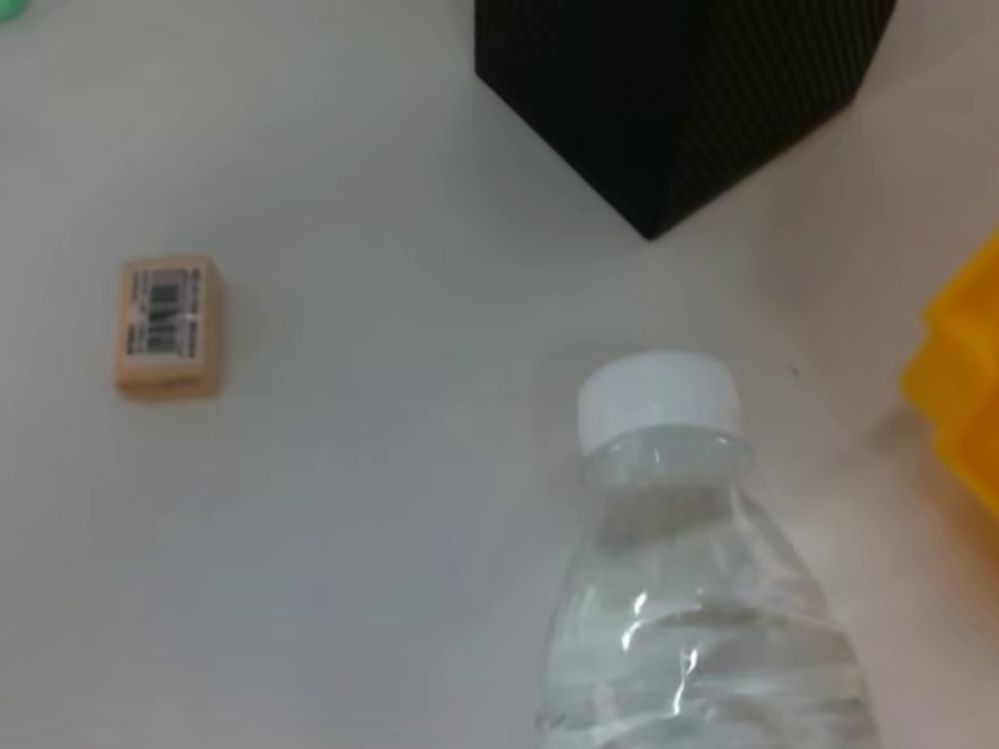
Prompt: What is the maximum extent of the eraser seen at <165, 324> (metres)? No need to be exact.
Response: 0.03m

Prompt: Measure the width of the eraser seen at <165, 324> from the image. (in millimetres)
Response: 23mm

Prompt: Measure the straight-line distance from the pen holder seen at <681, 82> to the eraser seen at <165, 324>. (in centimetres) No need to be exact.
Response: 12cm

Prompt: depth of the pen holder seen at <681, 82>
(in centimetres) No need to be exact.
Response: 23cm

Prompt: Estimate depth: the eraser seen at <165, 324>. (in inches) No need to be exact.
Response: 10in

